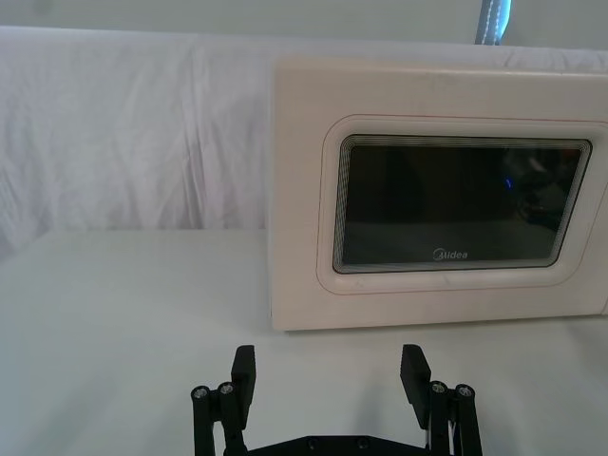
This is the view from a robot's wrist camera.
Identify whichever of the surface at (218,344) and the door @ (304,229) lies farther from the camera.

the surface at (218,344)

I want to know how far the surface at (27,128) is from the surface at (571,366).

79.6 cm

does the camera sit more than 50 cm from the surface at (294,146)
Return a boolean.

false

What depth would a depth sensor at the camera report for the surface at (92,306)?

42.2 cm

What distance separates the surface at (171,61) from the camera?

59.3 cm

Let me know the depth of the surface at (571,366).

34.4 cm

